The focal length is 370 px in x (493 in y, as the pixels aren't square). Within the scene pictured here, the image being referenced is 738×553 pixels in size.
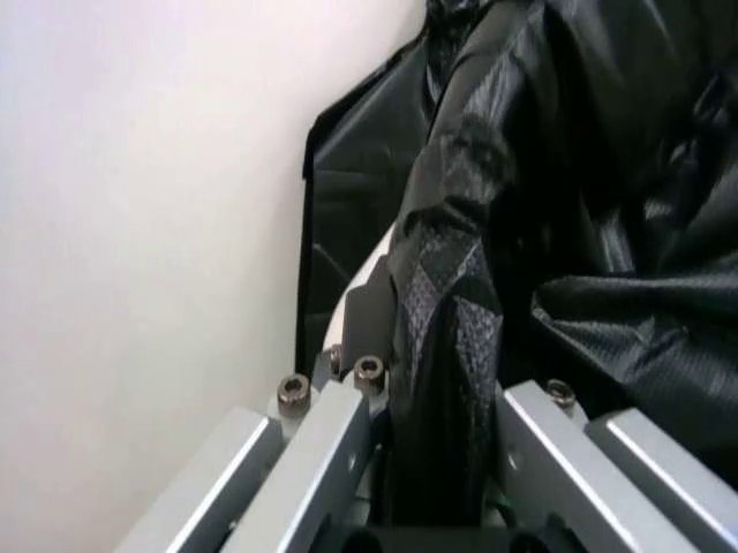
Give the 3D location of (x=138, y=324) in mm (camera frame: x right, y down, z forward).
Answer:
(-245, 37, 404)

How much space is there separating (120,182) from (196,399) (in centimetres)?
19.9

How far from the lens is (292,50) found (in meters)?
0.390

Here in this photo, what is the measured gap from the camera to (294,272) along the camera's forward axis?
448mm

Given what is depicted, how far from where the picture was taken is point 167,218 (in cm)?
38.9

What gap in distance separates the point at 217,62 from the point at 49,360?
11.26 inches

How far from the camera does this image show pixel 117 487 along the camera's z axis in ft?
1.435

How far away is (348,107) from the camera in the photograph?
40.8cm

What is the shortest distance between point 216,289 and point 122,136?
145 mm

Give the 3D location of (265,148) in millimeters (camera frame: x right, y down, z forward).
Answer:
(-108, -106, 404)

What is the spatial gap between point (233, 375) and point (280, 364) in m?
0.056

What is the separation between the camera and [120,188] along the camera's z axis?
36.9cm

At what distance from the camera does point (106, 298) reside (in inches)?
15.25

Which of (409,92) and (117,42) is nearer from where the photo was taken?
(117,42)

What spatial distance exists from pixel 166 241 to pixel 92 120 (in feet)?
0.341

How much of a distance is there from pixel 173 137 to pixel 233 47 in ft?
0.296

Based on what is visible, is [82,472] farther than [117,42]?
Yes

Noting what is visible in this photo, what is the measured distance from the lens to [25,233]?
0.352 m

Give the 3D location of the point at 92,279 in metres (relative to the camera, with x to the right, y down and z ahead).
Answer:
(-0.278, 0.000, 0.379)

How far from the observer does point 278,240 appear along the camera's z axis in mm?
433
